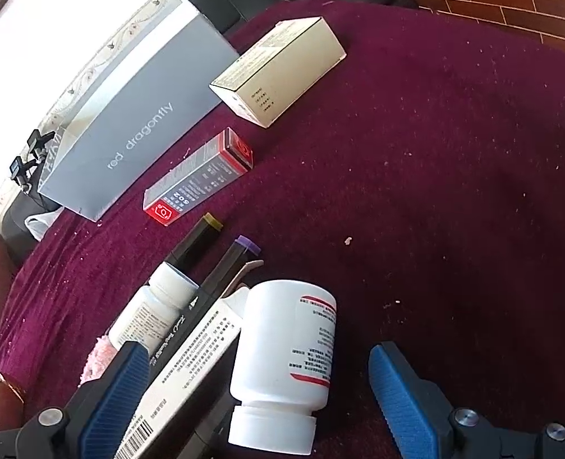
From the lens, the surface at 228,418 is about 132 millimeters away.
The surface at 545,333 and the surface at 42,278 differ in depth, and the closer of them is the surface at 545,333.
From where the picture was taken, the surface at 312,41 is about 255 millimeters away.
Measured point to point, the surface at 68,389 and the surface at 524,101 are 396 millimeters apart.
Relative to the camera, the surface at 524,101 is deeper than the surface at 545,271 by 41 millimeters.
The z-distance from the camera to the surface at 68,389 is 244 millimeters.
The estimated distance from the surface at 545,271 to the surface at 228,418 is 141 millimeters.
